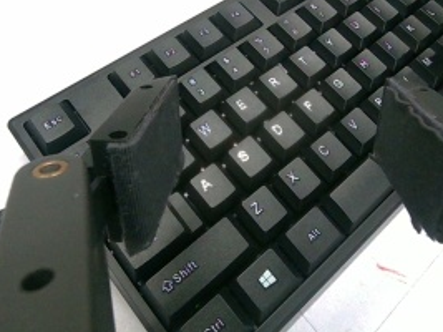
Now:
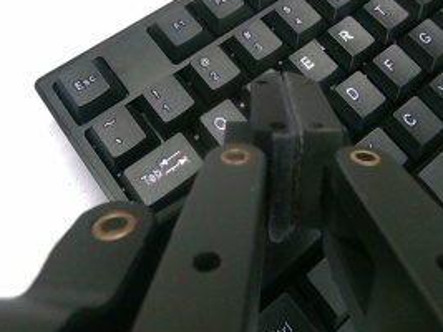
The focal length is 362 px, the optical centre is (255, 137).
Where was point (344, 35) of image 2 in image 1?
[272, 81]
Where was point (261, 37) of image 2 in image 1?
[204, 83]
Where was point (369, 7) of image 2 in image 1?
[293, 58]
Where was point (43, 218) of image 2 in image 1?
hidden
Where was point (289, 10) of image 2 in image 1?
[228, 61]
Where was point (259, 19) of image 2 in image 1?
[202, 68]
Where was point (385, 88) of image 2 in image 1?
[305, 125]
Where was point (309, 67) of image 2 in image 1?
[242, 108]
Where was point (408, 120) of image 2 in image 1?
[322, 150]
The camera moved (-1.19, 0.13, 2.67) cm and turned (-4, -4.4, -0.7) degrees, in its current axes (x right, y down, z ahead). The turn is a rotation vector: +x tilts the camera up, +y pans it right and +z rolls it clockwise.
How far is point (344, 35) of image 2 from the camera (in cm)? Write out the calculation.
Same point in image 1: (272, 81)
Lens distortion: small
With the camera's turn undone = (272, 81) rotated by (4, 4.4, 0.7) degrees = (301, 55)
Disparity in x = 301 - 344 = -43 px
Pixels from centre = 301 - 255 = 46 px
Depth = (focal length * move right - pixels from centre * move ahead) / disparity = (362 * (-1.19) - 46 * 2.67) / (-43) = (-430.78 - 122.82) / (-43) = -553.6 / (-43) = 12.9 cm
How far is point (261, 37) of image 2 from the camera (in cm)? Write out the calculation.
Same point in image 1: (204, 83)
Lens distortion: small
With the camera's turn undone = (204, 83) rotated by (4, 4.4, 0.7) degrees = (232, 57)
Disparity in x = 232 - 261 = -29 px
Pixels from centre = 232 - 255 = -23 px
Depth = (focal length * move right - pixels from centre * move ahead) / disparity = (362 * (-1.19) - (-23) * 2.67) / (-29) = (-430.78 - (-61.41)) / (-29) = -369.37 / (-29) = 12.7 cm
